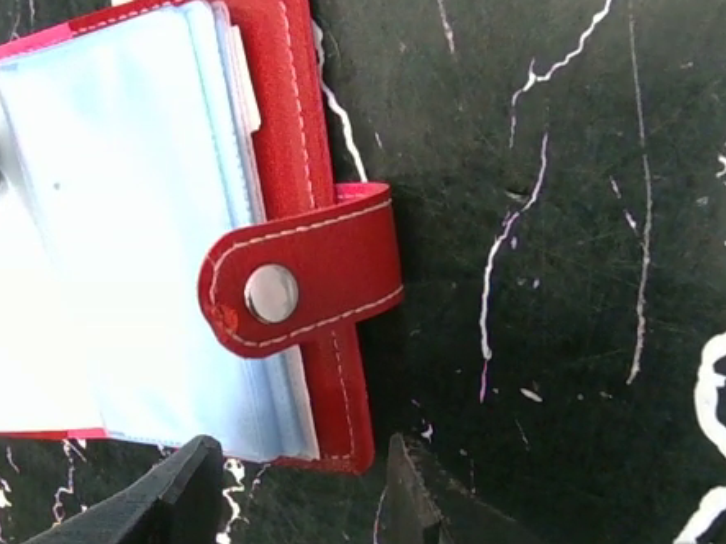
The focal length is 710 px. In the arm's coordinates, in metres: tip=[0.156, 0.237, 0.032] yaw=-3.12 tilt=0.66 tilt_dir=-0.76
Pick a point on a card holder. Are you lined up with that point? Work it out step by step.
Card holder: at (318, 253)
Going straight down, the gripper lands at: (315, 437)
Error right in the image ≈ 0.009 m
Error up in the image ≈ 0.046 m
Image right, in the arm's axes = (cos(yaw), sin(yaw)) = (cos(-3.12), sin(-3.12)) = (-1.000, -0.022)
Image up, in the arm's axes = (-sin(yaw), cos(yaw)) = (0.022, -1.000)
Move = error right × image right + error up × image up = 0.009 × (-1.000, -0.022) + 0.046 × (0.022, -1.000) = (-0.008, -0.046) m
Target = tip + move = (0.156, 0.237) + (-0.008, -0.046) = (0.148, 0.191) m
Distance to move = √((-0.008)² + (-0.046)²) = 0.047 m
Lined up (within 0.02 m)? 0.047 ≥ 0.02, so no
